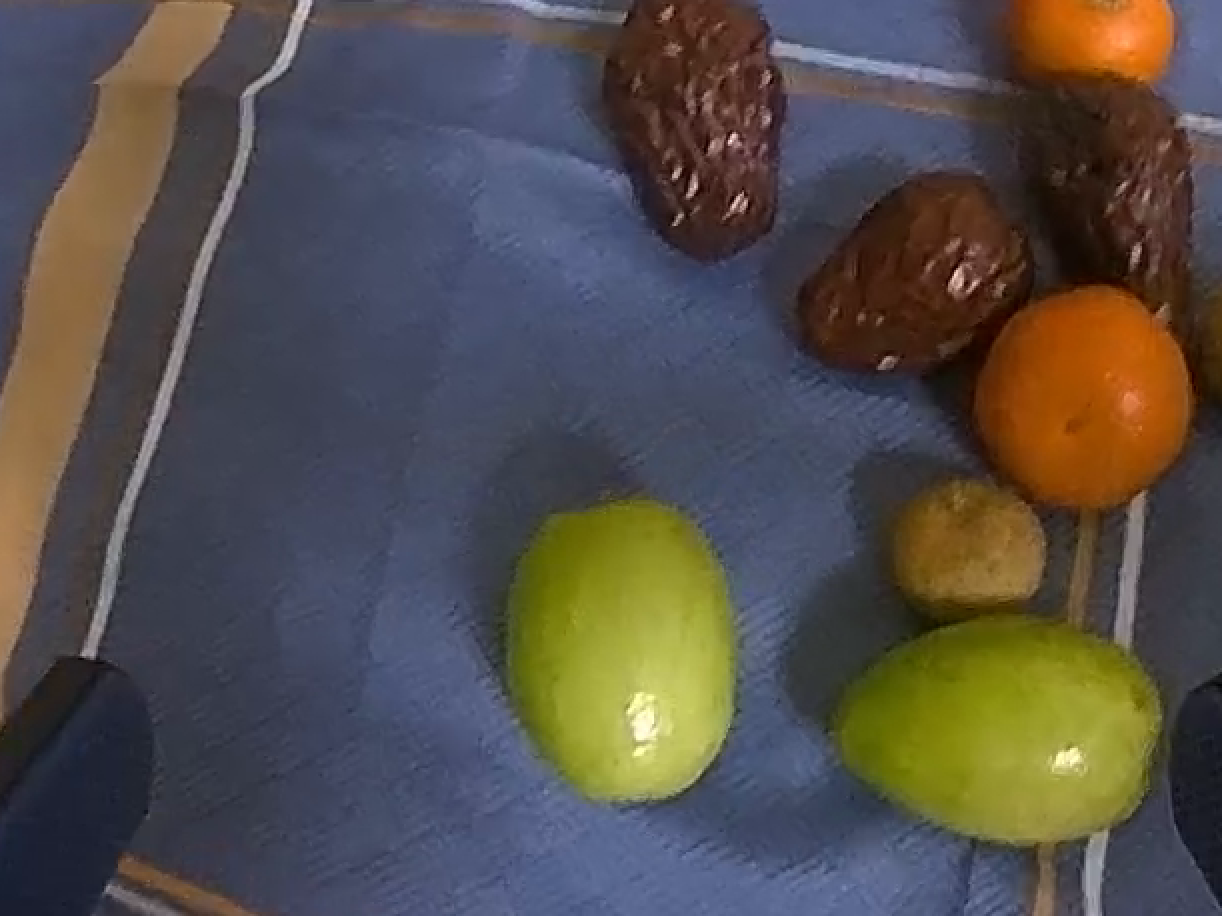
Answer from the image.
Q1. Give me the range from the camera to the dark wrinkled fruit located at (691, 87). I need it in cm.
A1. 23.2 centimetres

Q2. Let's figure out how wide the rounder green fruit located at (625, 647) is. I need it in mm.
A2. 36 millimetres

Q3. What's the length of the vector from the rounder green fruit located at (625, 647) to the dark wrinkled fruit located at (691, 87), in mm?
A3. 106 millimetres

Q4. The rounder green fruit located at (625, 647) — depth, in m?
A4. 0.184 metres

